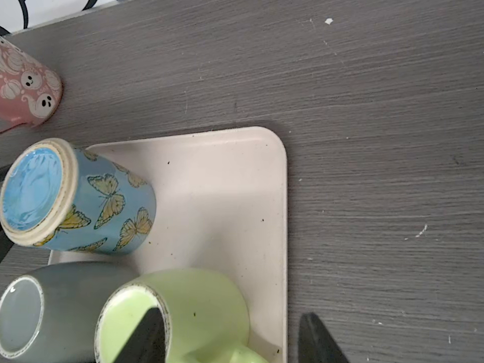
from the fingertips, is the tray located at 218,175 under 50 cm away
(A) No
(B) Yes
(B)
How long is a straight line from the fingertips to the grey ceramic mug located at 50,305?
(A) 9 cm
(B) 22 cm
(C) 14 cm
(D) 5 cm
(B)
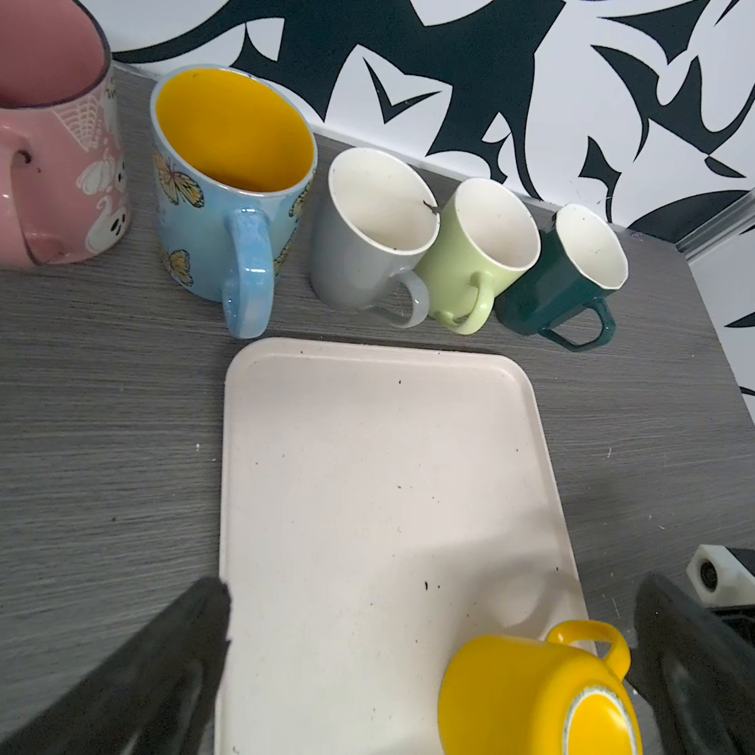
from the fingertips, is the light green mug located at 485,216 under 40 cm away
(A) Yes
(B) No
(A)
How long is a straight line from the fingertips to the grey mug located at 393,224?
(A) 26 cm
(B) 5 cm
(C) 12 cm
(A)
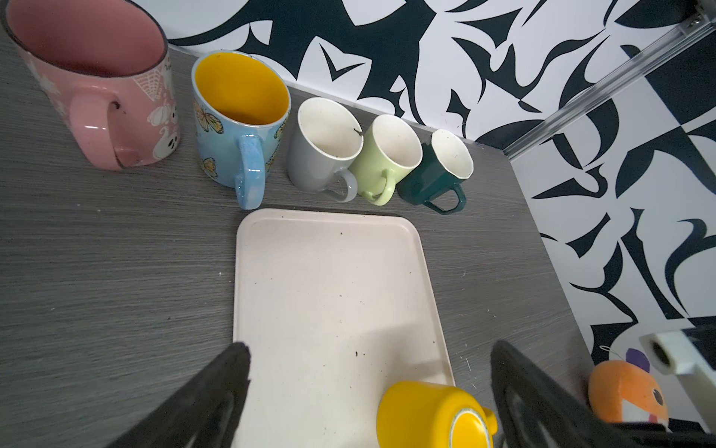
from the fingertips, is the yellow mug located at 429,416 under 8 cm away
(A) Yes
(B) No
(B)
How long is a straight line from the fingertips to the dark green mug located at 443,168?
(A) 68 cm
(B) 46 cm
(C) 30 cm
(C)
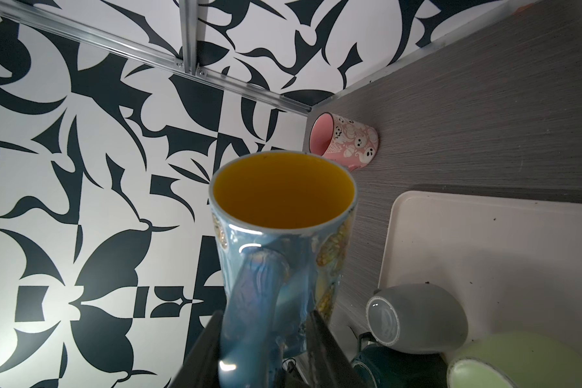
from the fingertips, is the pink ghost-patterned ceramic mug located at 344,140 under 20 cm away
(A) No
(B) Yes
(A)
